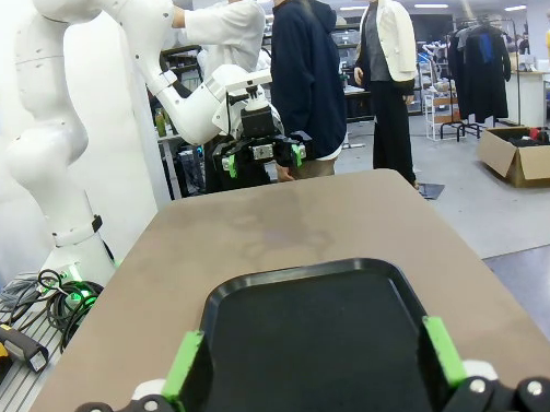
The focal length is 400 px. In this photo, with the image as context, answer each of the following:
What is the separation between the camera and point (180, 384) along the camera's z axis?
0.407 feet

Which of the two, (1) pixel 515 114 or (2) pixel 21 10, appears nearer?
(2) pixel 21 10

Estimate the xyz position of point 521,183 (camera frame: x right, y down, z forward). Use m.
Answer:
(2.071, -0.198, 2.857)

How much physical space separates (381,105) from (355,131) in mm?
2782

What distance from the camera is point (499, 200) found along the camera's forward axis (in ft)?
8.98

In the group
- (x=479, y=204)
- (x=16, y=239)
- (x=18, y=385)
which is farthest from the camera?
(x=479, y=204)

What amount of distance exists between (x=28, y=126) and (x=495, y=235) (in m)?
2.82

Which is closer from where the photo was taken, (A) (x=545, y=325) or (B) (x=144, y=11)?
(B) (x=144, y=11)

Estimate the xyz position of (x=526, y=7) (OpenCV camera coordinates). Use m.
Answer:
(4.401, -3.522, 5.267)

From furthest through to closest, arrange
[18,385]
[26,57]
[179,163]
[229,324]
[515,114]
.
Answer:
1. [515,114]
2. [179,163]
3. [26,57]
4. [18,385]
5. [229,324]

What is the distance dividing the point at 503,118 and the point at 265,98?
434.8 cm

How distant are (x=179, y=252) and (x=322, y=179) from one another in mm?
409

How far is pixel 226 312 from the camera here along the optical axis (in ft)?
1.66

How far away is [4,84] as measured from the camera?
1627 millimetres

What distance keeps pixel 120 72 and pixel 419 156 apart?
3313 millimetres

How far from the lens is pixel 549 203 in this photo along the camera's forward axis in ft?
8.28

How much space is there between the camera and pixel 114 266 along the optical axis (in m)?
0.87

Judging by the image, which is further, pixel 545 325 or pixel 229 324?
pixel 545 325

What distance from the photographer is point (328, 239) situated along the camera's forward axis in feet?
2.15

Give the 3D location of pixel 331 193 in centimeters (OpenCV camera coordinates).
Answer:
(12.4, -2.6, 85.0)

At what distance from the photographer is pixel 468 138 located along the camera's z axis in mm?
4508

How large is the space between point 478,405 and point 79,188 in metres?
0.83

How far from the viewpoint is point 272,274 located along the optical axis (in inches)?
22.05
